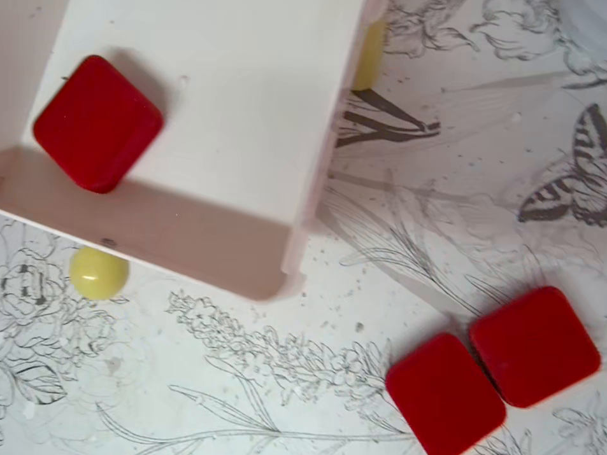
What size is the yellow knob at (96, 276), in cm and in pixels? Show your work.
Physical size ~ 2.3 cm
Edge pixels: (89, 298), (105, 253)
Size in pixels = sqrt((105 - 89)**2 + (298 - 253)**2) = 48 px
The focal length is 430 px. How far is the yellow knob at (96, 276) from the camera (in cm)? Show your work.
Distance from the camera = focal length * physical size / size in pixels = 430 * 2.3 / 48 = 20.6 cm
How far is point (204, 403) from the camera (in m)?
0.30
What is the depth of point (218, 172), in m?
0.24
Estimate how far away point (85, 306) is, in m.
0.32
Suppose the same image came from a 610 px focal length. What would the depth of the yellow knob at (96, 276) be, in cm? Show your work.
Distance from the camera = focal length * physical size / size in pixels = 610 * 2.3 / 48 = 29.2 cm
